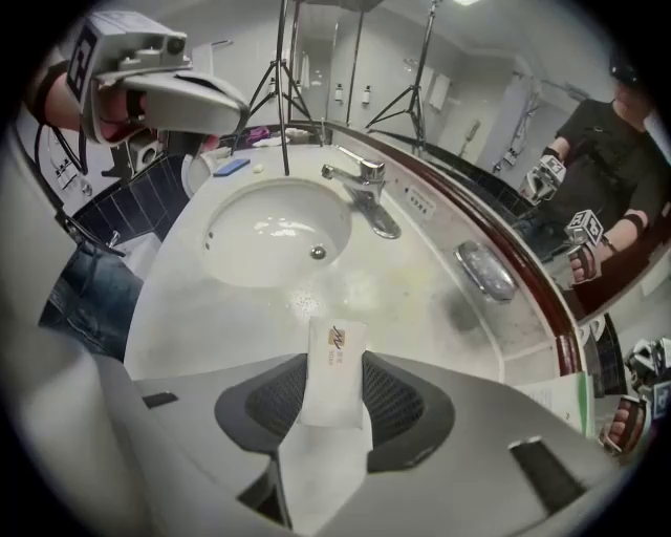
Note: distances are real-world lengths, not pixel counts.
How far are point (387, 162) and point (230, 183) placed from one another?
51.0 centimetres

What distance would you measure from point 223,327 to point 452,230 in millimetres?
414

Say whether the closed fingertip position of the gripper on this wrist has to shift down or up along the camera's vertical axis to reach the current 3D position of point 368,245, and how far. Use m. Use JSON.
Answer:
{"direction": "up", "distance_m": 0.104}

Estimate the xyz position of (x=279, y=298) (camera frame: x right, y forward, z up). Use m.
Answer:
(-0.084, 0.213, -0.037)

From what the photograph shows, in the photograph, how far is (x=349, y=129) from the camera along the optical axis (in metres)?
0.576

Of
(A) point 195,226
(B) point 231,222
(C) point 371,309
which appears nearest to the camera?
(C) point 371,309

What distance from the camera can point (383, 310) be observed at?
22.1 cm

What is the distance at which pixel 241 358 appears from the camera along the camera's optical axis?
159 mm

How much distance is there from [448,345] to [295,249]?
1.445ft

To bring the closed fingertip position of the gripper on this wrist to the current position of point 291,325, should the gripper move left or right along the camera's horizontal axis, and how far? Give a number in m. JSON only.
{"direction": "left", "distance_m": 0.053}

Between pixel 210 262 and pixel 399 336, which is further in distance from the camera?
pixel 210 262

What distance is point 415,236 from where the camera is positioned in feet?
1.106

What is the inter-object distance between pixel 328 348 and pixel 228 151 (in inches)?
62.37

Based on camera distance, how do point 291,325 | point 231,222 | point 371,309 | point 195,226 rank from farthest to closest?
point 231,222 → point 195,226 → point 371,309 → point 291,325

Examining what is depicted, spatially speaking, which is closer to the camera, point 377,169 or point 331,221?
point 377,169

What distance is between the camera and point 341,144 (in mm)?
698

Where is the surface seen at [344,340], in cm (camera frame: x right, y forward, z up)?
(0.4, 10.3, -4.7)

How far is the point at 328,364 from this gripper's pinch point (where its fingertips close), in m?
0.013

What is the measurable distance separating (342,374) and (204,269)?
277 mm

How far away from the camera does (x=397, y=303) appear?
0.757 ft

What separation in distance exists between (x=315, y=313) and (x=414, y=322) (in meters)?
0.146

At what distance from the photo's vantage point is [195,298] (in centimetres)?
19.1

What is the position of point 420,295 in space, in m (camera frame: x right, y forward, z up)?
(0.137, 0.244, -0.038)

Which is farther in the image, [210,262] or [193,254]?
[210,262]

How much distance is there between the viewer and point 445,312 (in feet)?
0.748

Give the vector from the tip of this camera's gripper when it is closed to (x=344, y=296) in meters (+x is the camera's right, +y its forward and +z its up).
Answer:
(0.015, 0.123, 0.017)

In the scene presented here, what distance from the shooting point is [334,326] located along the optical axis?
10.7 cm
